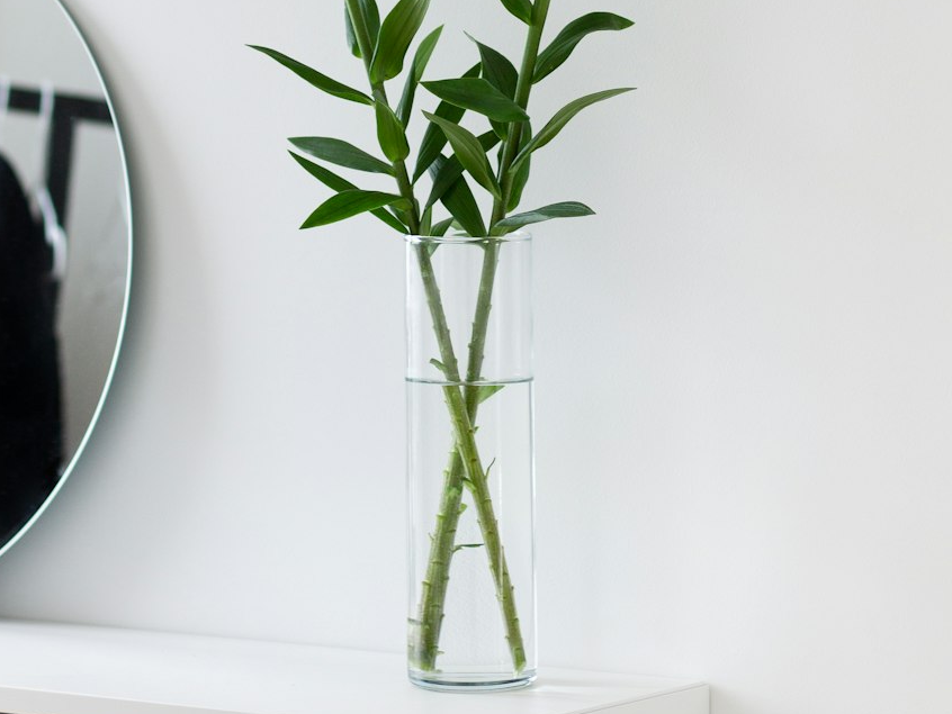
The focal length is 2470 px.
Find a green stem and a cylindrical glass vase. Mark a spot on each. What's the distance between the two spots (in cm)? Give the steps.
Green stem: pixel (401, 175), depth ~ 167.3 cm
Cylindrical glass vase: pixel (469, 462), depth ~ 164.8 cm
Offset in the image plane ~ 19.6 cm
Depth offset = 167.3 - 164.8 = 2.5 cm
Straight-line distance = sqrt(offset in the image plane**2 + depth offset**2) = sqrt(19.6**2 + 2.5**2) = 19.8 cm
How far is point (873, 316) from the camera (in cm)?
168.7
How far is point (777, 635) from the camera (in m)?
1.702
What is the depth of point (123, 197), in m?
1.916
